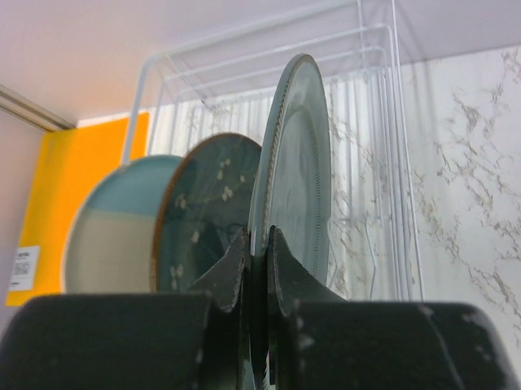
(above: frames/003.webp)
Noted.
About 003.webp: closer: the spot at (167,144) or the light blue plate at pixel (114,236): The light blue plate at pixel (114,236).
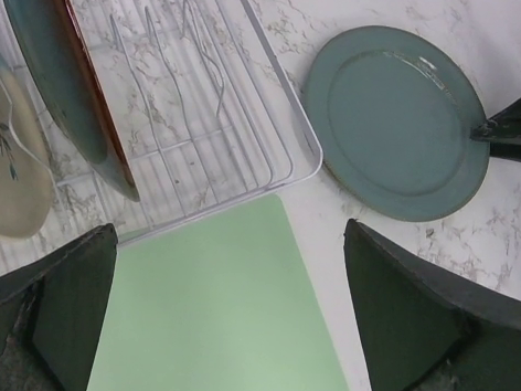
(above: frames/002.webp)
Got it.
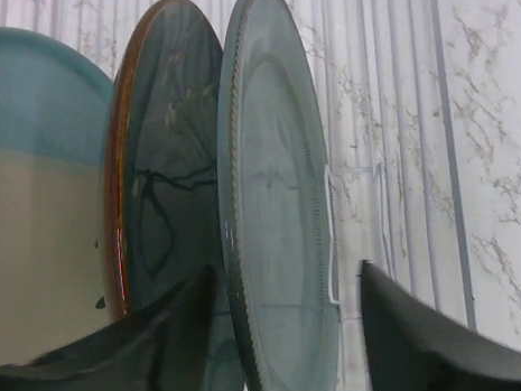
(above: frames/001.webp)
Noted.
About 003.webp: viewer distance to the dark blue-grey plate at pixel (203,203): 0.247 meters.
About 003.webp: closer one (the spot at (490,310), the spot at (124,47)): The spot at (490,310).
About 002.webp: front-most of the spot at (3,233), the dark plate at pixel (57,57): The dark plate at pixel (57,57).
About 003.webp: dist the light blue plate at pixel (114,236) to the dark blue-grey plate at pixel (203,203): 0.088 meters.
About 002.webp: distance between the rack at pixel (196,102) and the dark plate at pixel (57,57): 0.229 meters.
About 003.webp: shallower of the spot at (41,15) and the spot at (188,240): The spot at (188,240).
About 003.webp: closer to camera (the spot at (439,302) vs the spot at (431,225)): The spot at (439,302).
